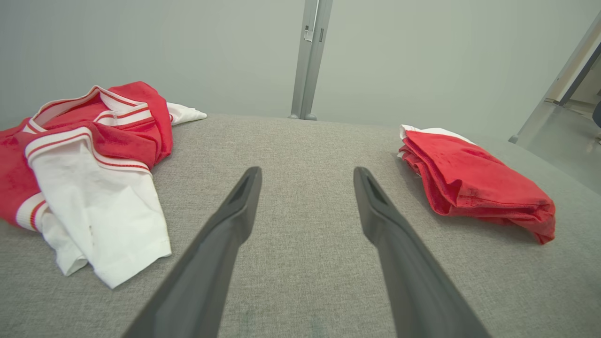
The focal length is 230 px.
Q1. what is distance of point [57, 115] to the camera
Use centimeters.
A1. 29.0

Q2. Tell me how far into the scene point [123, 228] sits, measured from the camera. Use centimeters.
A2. 17.7

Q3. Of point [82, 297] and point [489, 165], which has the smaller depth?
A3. point [82, 297]

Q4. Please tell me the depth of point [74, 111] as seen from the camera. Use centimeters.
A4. 28.8

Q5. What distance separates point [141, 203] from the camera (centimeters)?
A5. 19.8

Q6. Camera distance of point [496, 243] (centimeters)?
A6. 24.2

